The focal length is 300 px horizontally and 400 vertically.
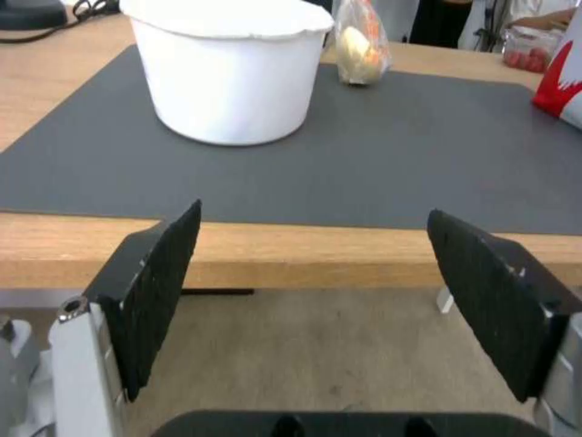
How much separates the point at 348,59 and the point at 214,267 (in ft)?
1.186

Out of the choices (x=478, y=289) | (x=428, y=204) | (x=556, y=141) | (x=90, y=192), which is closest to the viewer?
(x=478, y=289)

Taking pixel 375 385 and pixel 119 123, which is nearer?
pixel 119 123

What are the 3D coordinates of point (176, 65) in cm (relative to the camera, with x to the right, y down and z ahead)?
(-10.2, -10.4, 26.5)

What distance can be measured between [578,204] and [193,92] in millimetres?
403

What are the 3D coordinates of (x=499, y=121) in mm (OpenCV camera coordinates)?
(327, -115, 456)

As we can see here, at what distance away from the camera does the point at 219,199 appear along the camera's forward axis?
0.841ft

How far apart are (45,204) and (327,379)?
96.2 cm

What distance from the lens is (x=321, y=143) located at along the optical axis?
1.133 feet

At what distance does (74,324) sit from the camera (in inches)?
2.81

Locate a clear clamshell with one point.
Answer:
(530, 52)

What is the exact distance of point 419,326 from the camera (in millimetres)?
1208

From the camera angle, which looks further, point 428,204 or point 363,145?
point 363,145

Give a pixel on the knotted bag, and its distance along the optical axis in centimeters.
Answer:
(361,45), 45.5 centimeters

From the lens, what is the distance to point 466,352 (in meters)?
1.151

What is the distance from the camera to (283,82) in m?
0.288

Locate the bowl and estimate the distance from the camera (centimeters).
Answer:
(231, 67), 26.1 centimeters

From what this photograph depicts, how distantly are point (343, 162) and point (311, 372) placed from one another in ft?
2.793

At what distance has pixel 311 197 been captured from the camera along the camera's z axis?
0.273 m

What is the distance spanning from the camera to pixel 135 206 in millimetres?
238
